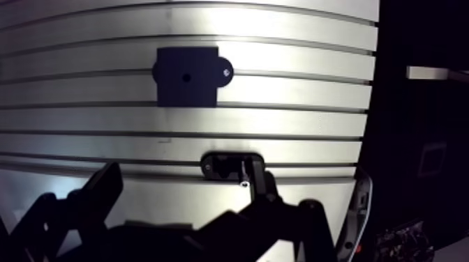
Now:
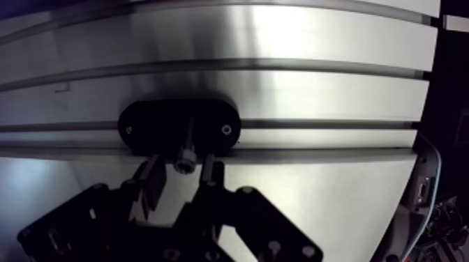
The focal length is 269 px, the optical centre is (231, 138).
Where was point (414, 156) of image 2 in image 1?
[354, 180]
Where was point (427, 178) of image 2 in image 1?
[364, 193]
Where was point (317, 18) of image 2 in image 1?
[305, 115]
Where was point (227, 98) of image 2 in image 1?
[258, 153]
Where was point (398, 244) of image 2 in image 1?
[351, 235]
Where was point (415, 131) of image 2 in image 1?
[355, 167]
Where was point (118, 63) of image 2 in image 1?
[205, 131]
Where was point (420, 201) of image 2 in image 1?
[361, 206]
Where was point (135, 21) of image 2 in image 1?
[218, 111]
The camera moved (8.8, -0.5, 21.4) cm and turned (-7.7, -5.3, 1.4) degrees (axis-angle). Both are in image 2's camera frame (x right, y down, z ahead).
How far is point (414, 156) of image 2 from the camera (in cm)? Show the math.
Match in image 1: (354, 180)
Lens distortion: too large to triangulate
Depth by eye ≈ 21.6 cm
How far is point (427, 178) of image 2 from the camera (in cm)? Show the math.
Match in image 1: (364, 193)
Lens distortion: too large to triangulate
Depth by eye ≈ 22.4 cm
